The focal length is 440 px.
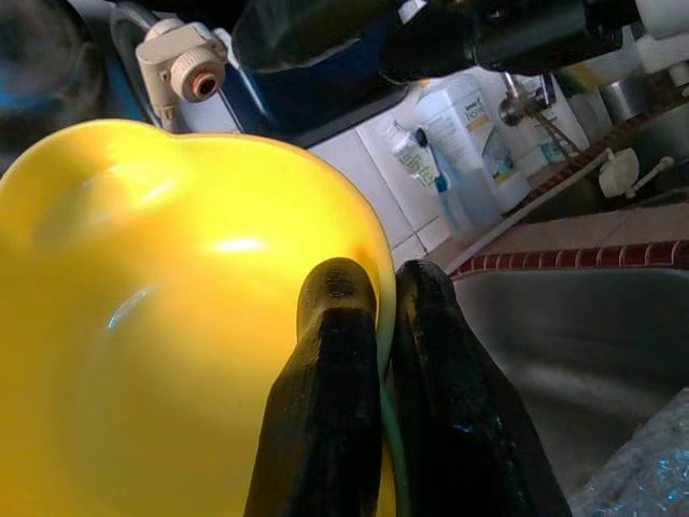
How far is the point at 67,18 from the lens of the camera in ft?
1.196

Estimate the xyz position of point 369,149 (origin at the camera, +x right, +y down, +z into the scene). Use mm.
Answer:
(30, -145, 583)

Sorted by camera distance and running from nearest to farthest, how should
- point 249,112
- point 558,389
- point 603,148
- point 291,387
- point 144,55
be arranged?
point 291,387 < point 144,55 < point 558,389 < point 249,112 < point 603,148

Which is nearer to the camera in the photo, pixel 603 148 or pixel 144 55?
pixel 144 55

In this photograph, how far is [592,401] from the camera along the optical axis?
1.327ft

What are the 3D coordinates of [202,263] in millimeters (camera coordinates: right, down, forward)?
(-51, 2, 153)

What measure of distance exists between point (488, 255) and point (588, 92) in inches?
13.70

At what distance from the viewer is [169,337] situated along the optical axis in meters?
0.144

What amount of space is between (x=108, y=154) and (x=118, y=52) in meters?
0.335

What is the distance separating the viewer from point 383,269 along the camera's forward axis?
0.090 metres

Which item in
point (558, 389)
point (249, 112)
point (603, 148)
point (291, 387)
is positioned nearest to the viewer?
point (291, 387)

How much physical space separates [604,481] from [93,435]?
166 mm

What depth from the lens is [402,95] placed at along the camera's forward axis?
0.592 metres

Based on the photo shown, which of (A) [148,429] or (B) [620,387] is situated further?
(B) [620,387]

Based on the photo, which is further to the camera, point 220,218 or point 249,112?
point 249,112

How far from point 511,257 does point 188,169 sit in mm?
370

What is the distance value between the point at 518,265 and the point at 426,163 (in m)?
0.158

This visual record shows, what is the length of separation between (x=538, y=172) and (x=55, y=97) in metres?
0.617

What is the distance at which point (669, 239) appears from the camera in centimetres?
30.7

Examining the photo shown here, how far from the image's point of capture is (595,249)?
1.165 ft

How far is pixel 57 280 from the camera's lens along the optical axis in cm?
13.9

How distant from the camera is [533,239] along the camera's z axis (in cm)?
44.7

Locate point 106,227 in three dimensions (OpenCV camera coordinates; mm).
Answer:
(-82, -10, 147)
